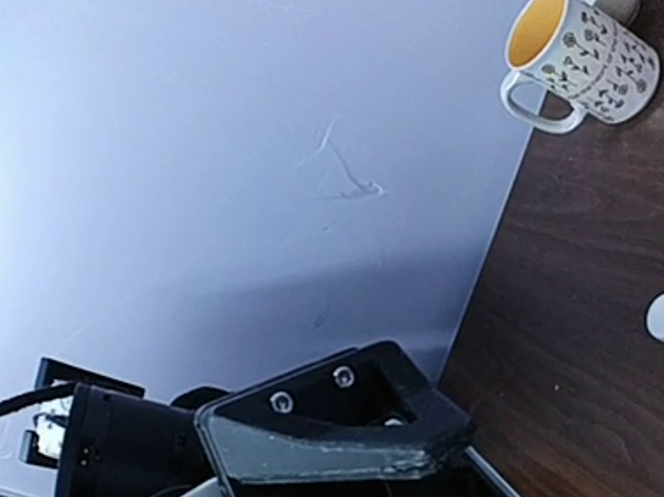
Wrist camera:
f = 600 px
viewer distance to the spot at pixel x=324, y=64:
25.9 inches
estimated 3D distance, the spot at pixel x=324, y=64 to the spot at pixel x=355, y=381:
21.4 inches
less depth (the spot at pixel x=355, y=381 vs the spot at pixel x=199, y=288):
the spot at pixel x=355, y=381
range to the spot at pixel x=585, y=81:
18.1 inches
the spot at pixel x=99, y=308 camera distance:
25.3 inches
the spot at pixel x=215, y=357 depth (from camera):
26.8 inches
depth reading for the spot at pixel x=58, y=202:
24.2 inches
